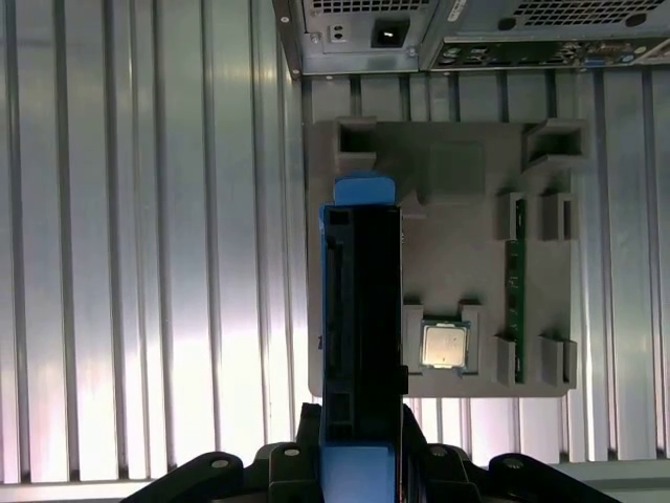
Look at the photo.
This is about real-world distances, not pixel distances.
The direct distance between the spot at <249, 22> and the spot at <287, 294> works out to 222 millimetres.
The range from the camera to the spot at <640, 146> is 333 millimetres.
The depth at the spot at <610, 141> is 333 millimetres.
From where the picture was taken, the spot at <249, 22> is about 331 millimetres away.
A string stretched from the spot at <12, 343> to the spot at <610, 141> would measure 514 millimetres.
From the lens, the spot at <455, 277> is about 326 millimetres away.
